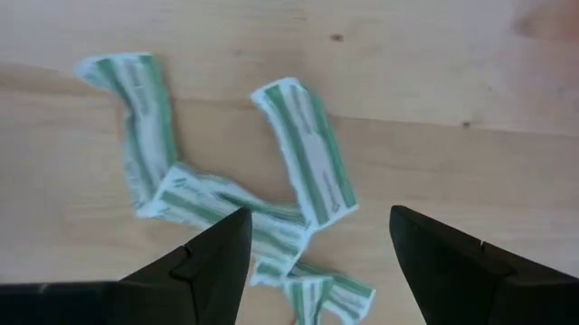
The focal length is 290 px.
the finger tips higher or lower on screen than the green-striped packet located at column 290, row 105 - lower
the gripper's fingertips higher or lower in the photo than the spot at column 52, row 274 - higher
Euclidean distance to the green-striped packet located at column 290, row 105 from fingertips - 6 centimetres
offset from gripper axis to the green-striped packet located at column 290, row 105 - 1 centimetre left, 3 centimetres up
